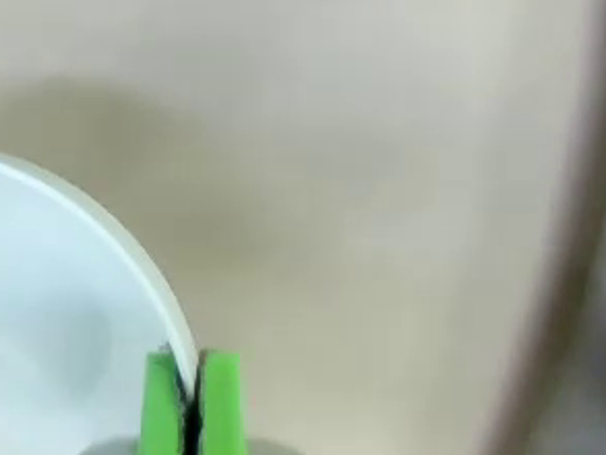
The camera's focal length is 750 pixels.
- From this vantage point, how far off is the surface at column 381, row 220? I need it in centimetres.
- ~25.7 cm
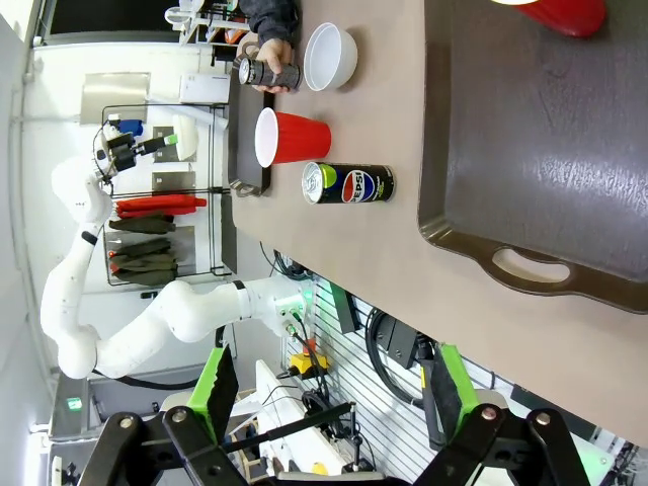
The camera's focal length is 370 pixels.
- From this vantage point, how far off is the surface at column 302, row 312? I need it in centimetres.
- ~104.3 cm
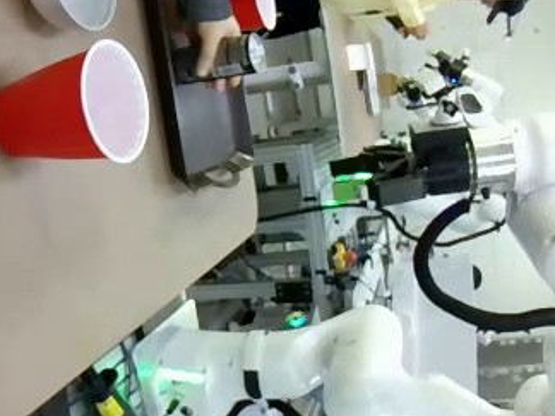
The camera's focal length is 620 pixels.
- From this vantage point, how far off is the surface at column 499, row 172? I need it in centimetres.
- ~68.4 cm
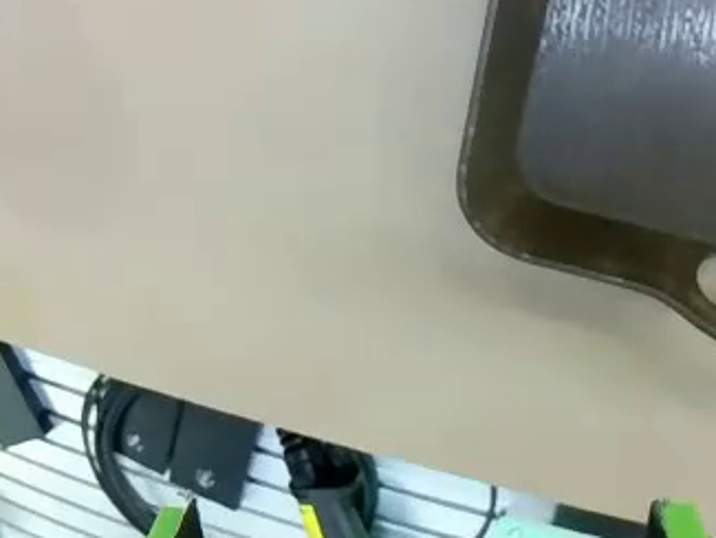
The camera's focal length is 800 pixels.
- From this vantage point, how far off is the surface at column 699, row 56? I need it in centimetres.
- ~28.2 cm
